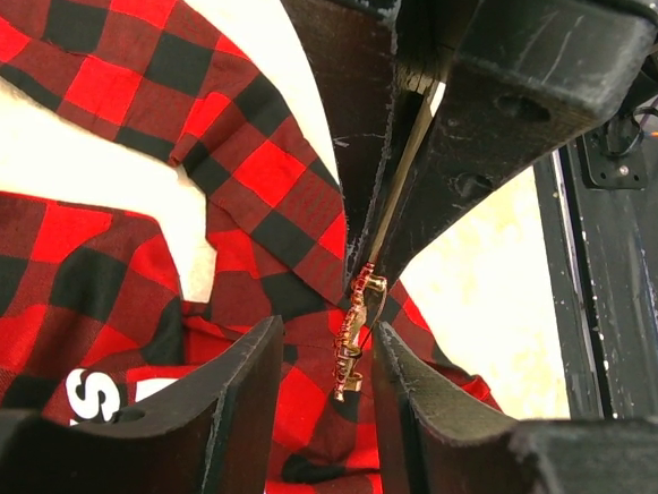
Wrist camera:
Going straight from the surface at (565, 267) to the surface at (338, 142) covers 0.35 meters.
The surface at (565, 267) has a depth from the camera of 0.38 meters.
The surface at (479, 308) appears at a camera distance of 0.35 meters.
